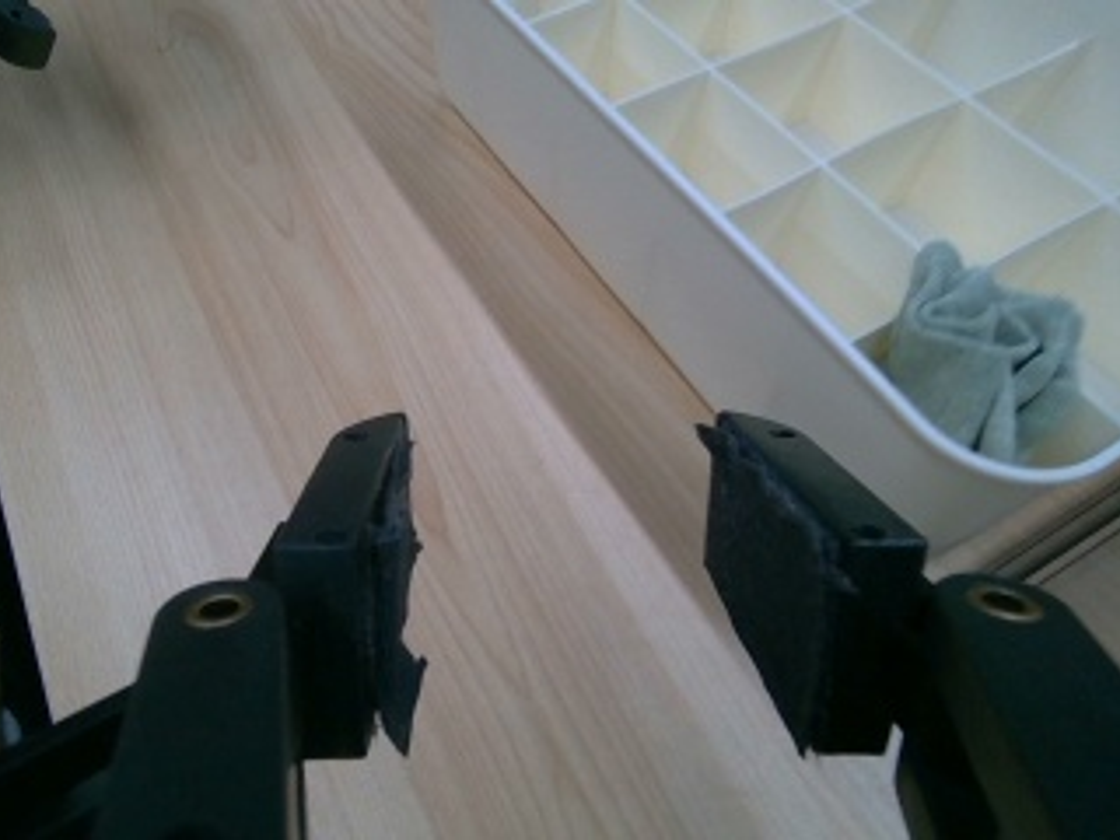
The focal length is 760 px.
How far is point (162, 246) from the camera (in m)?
0.301
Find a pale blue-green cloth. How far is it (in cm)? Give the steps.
Pixel: (985, 341)
Opposite edges: (899, 316), (1072, 400)
Size in pixels = sqrt((1072 - 899)**2 + (400 - 316)**2) = 192 px
Physical size ~ 5.2 cm
Distance = focal length * physical size / size in pixels = 760 * 5.2 / 192 = 20.6 cm
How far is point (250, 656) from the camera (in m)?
0.063
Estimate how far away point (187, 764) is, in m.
0.053
